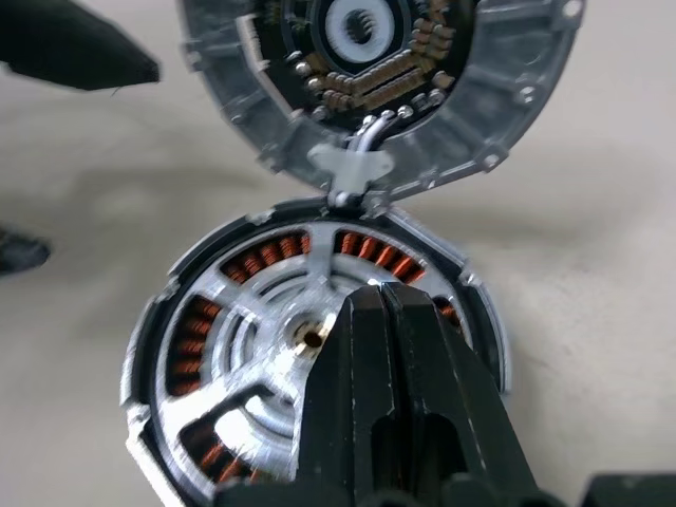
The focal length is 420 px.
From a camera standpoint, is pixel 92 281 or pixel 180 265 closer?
pixel 180 265

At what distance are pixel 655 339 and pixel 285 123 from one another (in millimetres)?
130

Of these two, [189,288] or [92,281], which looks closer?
[189,288]

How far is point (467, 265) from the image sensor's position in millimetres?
107

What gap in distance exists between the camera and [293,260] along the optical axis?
0.371 feet

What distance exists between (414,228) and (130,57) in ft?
0.38

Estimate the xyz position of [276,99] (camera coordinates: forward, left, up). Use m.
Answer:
(0.123, 0.017, 0.045)

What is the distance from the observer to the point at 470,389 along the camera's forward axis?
0.06 m

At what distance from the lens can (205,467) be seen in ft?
0.30

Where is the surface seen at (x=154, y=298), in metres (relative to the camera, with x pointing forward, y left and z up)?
(0.109, 0.047, -0.013)

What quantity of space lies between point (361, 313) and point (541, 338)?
0.08 m

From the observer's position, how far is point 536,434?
4.53 inches

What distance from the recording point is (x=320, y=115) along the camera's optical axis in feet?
0.40

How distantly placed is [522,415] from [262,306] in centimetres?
8.0

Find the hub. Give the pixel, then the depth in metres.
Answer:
(280, 340), 0.103 metres

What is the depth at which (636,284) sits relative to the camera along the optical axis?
136 millimetres

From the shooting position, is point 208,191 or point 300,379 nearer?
point 300,379

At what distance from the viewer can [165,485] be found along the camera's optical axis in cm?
9.1
